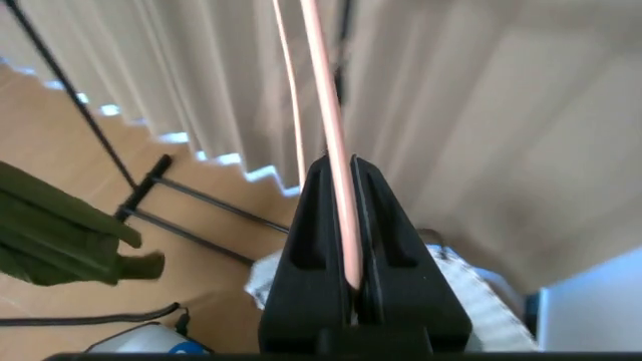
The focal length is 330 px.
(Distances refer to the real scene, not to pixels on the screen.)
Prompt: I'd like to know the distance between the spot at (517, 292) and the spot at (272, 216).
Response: 35.9 in.

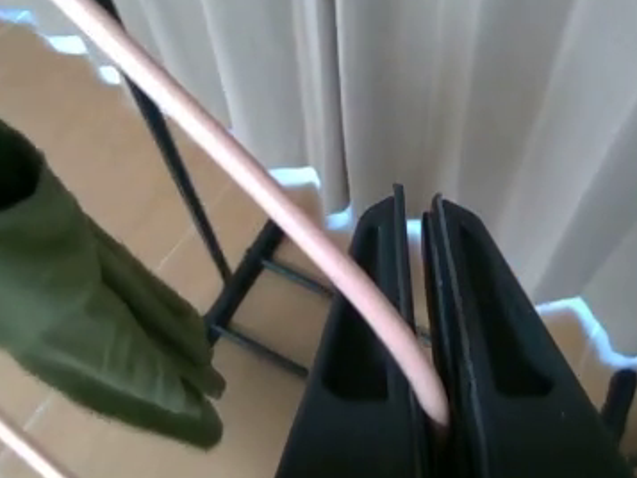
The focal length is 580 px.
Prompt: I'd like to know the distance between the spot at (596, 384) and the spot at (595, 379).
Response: 0.4 in.

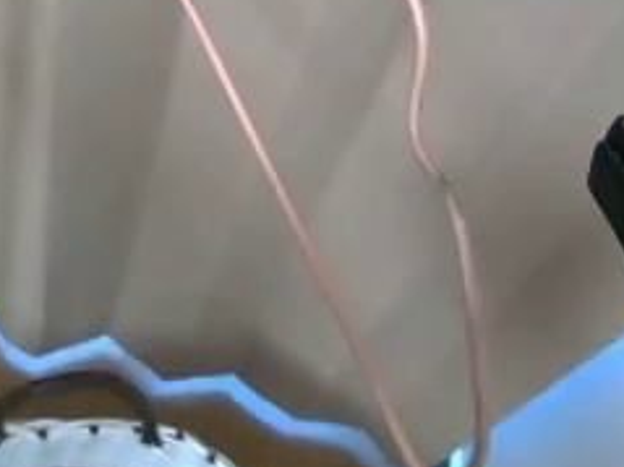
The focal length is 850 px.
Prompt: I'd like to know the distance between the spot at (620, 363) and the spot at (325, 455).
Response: 19.8 in.

